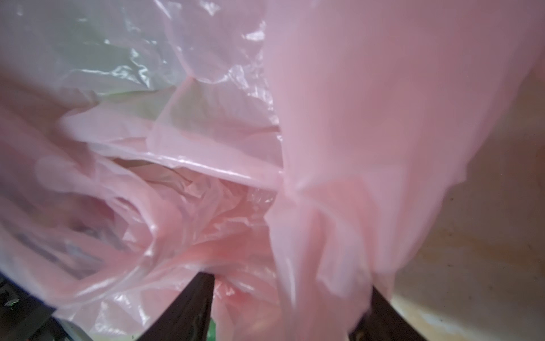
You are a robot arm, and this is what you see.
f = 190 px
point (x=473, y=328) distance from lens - 9.7 centimetres
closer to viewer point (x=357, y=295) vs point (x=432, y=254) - point (x=357, y=295)
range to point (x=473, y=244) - 9.7 centimetres
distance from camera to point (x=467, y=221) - 9.8 centimetres
